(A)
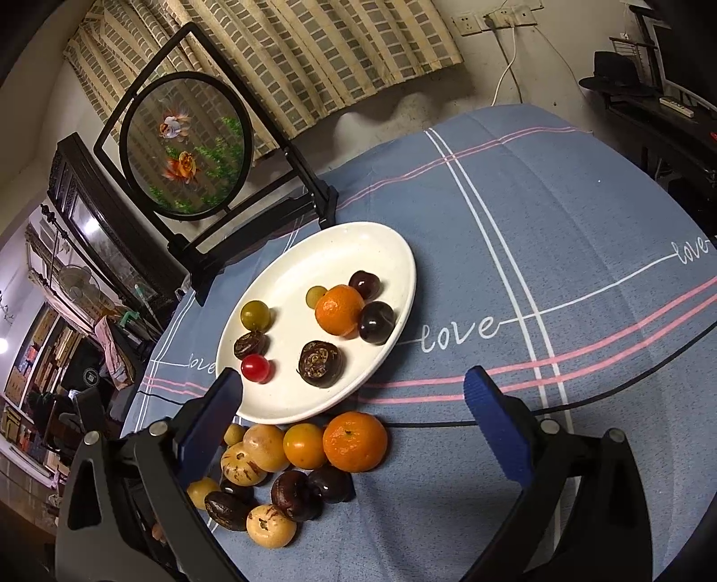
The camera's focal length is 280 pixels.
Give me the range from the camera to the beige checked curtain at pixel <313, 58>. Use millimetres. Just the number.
696
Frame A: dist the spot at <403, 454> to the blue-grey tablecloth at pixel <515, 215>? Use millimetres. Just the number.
237
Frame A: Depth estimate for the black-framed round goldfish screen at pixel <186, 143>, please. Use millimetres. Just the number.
367
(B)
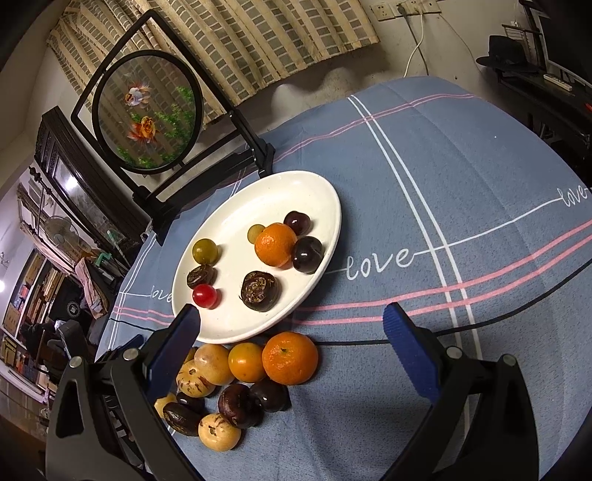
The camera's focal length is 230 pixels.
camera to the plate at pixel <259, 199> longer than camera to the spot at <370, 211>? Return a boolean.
True
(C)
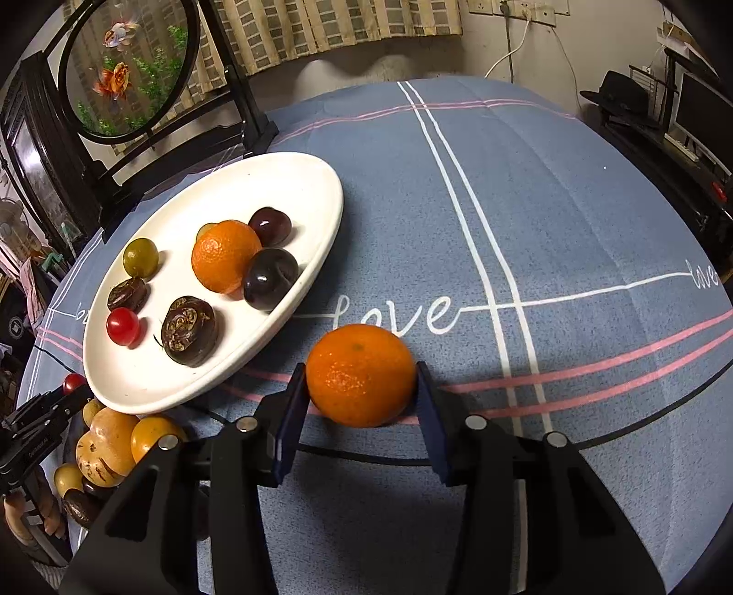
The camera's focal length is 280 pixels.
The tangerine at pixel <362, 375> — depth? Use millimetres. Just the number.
99
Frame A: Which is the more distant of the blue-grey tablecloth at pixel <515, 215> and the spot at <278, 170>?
spot at <278, 170>
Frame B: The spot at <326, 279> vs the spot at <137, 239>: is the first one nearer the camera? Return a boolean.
True
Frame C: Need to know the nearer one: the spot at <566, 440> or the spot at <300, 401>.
spot at <566, 440>
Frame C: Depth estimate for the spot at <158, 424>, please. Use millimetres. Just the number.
103
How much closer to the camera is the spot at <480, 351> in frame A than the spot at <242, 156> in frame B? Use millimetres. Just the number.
263
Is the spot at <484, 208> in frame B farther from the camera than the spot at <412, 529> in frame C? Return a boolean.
True
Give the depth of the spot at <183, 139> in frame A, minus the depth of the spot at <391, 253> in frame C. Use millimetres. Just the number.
198
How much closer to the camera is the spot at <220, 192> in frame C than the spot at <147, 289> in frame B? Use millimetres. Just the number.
161
